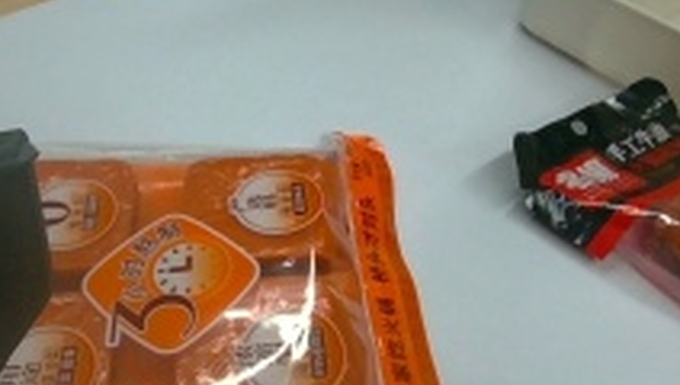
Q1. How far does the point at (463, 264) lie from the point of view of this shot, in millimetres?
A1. About 289 millimetres

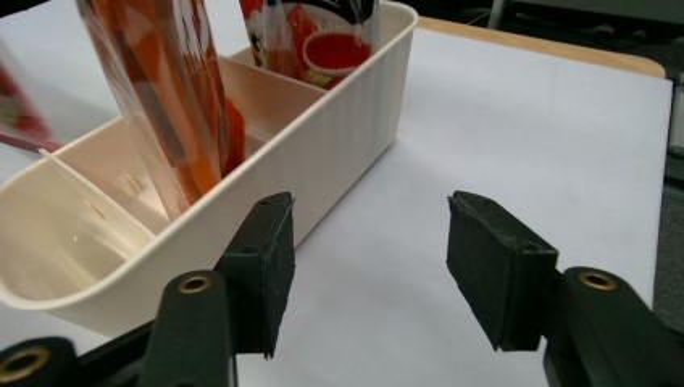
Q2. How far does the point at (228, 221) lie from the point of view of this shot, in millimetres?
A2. About 137 millimetres

